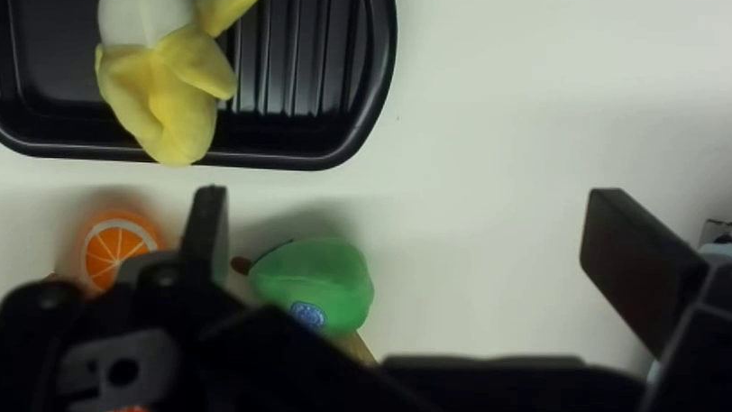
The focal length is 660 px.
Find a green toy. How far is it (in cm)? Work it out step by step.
Position in the image: (310, 275)
Endpoints: (272, 250), (368, 310)
Apparent size = √((368 − 272)² + (310 − 250)²) = 113 px
Actual size ≈ 7.2 cm
Distance from the camera = focal length × actual size / apparent size = 660 × 7.2 / 113 = 42.1 cm
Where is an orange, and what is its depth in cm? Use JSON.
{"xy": [117, 237], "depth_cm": 42.8}
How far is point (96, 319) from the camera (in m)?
0.111
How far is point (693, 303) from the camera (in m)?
0.101
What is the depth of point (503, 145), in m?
0.436
